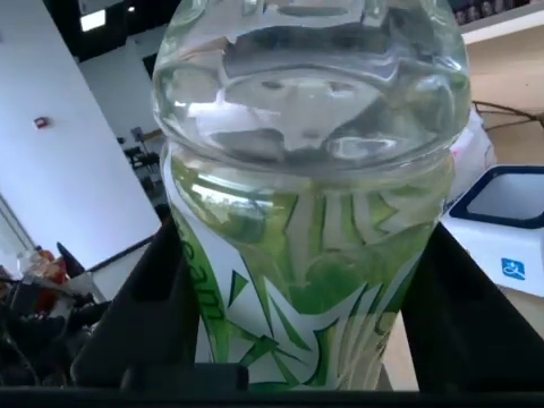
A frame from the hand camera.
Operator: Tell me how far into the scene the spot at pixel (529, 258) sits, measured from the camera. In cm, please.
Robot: I'd say 29.4 centimetres.
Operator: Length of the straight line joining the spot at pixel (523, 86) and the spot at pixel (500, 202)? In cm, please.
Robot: Just about 48.8 centimetres.
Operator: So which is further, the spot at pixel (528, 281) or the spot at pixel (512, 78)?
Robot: The spot at pixel (512, 78) is the more distant one.
